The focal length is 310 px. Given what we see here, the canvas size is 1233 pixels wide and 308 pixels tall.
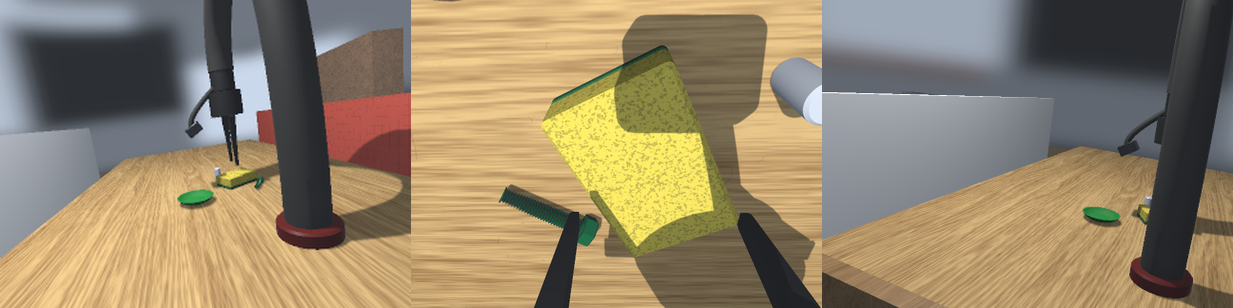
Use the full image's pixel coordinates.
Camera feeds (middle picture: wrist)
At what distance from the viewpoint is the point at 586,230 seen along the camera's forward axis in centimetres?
18.0

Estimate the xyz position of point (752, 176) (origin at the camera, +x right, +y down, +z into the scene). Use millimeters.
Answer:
(76, 13, 175)

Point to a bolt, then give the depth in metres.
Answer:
(551, 215), 0.178 metres

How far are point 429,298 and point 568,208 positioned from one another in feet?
0.49

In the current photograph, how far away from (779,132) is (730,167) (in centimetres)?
3.0

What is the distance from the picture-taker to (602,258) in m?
0.21

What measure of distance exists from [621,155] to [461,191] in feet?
0.35

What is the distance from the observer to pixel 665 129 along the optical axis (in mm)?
128

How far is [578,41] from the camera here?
5.42 inches

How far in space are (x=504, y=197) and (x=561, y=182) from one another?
0.03m

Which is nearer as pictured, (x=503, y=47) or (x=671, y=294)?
(x=503, y=47)

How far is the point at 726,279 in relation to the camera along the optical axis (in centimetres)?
22.3

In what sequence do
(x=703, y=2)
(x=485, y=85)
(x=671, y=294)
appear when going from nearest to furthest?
1. (x=703, y=2)
2. (x=485, y=85)
3. (x=671, y=294)

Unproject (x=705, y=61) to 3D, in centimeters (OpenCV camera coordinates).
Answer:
(4.0, -4.2, 14.1)

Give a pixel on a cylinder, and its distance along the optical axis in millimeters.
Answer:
[800, 87], 121 millimeters

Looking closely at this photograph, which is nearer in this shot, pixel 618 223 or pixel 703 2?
pixel 703 2

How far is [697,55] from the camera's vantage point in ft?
0.46

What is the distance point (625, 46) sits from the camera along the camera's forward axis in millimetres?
139

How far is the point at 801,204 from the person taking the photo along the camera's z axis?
0.18m

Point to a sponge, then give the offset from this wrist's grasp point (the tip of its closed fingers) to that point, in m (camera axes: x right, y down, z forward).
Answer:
(641,154), offset (-0.006, -0.025, 0.014)
